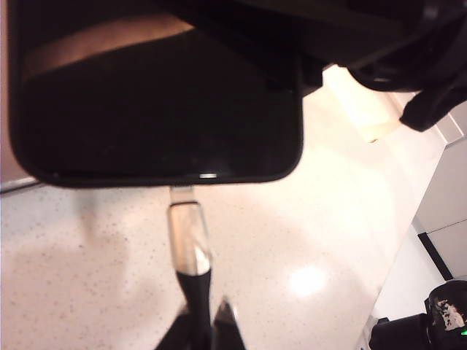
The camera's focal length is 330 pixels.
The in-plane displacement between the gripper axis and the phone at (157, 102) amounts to 13 millimeters left and 54 millimeters up.
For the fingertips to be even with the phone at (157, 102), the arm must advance 22 millimeters.
